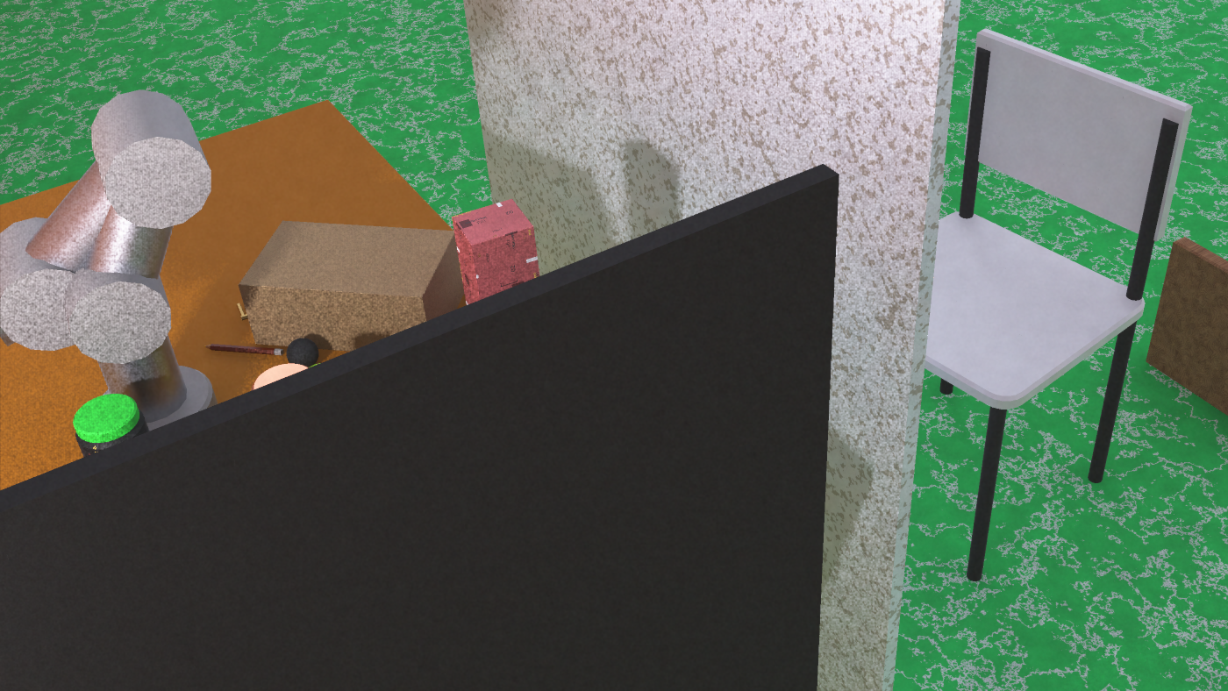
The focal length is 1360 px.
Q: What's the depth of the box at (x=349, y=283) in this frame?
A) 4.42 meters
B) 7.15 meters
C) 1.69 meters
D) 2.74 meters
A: C)
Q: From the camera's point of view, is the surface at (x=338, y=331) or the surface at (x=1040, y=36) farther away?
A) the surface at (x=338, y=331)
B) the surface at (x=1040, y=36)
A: B)
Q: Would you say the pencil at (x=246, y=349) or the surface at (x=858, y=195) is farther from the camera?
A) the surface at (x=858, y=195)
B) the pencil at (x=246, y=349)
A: B)
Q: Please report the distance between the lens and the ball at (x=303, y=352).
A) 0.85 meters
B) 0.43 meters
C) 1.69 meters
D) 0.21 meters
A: C)
